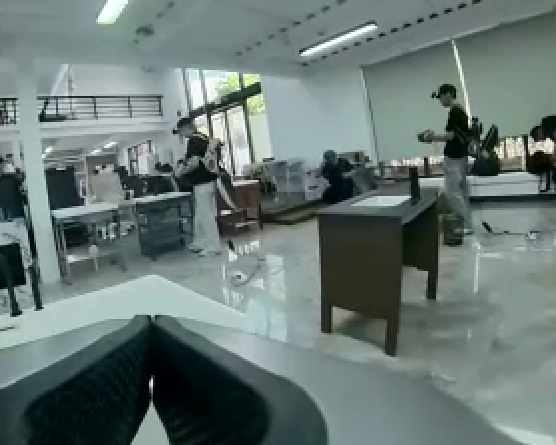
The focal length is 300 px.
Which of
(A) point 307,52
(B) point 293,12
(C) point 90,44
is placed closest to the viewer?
(C) point 90,44

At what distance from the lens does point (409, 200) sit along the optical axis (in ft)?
5.83

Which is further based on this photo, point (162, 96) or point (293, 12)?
point (162, 96)

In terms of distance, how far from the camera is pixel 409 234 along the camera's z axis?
2.14 meters

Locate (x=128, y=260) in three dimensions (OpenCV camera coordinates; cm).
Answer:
(-184.9, 54.4, 352.4)

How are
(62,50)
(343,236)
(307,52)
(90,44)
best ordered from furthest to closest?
(307,52) → (90,44) → (62,50) → (343,236)

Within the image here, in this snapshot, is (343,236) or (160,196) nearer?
(343,236)

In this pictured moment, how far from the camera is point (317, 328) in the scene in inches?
78.89

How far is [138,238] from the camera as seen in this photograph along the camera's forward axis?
12.630 feet

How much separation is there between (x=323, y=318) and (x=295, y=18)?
12.011 ft

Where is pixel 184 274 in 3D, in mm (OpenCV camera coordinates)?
(-935, 561, 3043)

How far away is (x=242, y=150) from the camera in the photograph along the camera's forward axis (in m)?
5.53

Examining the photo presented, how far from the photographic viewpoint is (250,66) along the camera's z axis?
4745mm

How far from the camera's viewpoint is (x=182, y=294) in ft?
4.08

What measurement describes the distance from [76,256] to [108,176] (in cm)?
139.0

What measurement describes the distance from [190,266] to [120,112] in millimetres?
3317

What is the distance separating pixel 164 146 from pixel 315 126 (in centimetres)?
277.7

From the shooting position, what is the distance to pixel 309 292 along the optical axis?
2.53 m

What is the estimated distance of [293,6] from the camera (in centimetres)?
327.3

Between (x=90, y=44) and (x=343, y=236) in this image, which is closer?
(x=343, y=236)

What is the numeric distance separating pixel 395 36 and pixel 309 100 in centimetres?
179.2

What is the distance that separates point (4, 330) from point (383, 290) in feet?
5.63

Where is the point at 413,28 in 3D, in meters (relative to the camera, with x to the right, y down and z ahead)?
(2.328, -2.817, 4.285)
